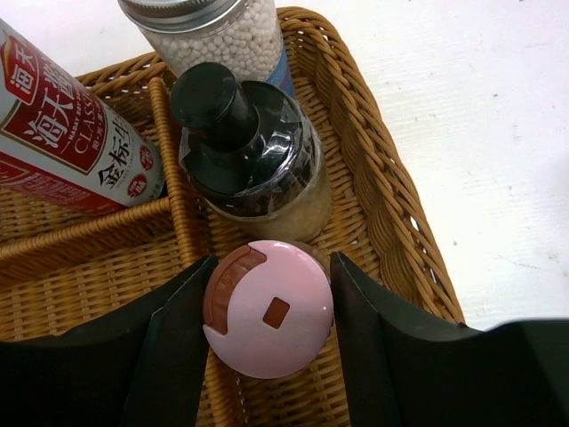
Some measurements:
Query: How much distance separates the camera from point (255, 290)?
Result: About 4.6in from the camera.
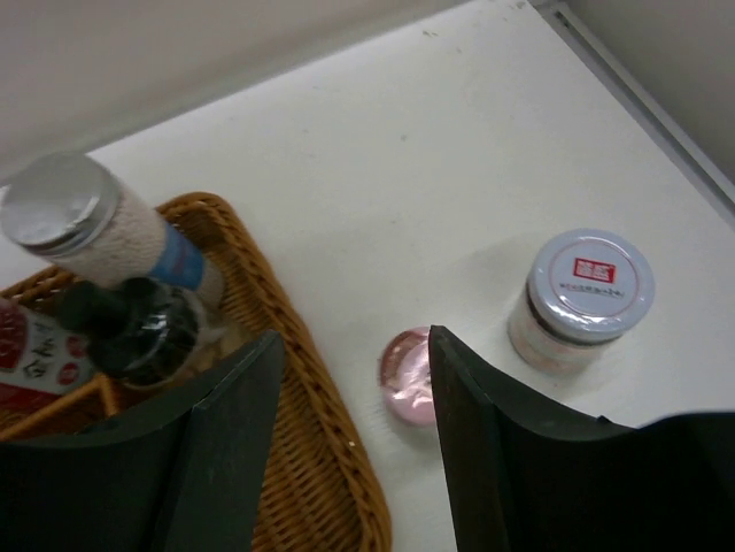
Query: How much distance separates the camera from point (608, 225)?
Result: About 13.9in from the camera.
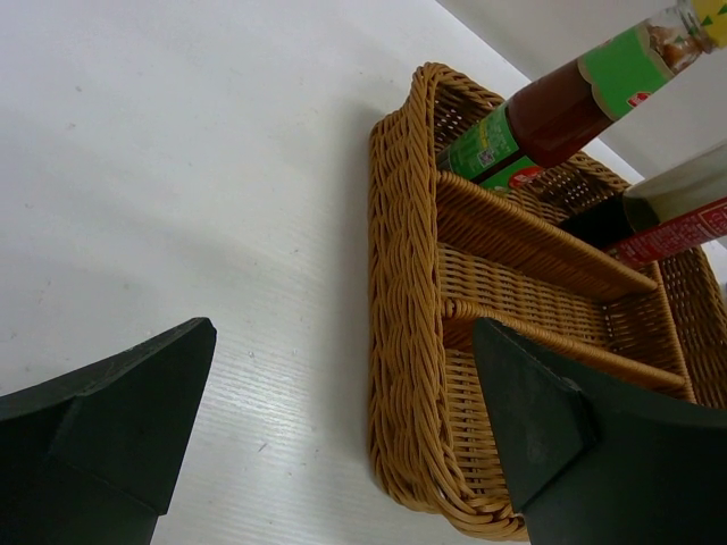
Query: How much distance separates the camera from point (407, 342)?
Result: About 9.0in from the camera.
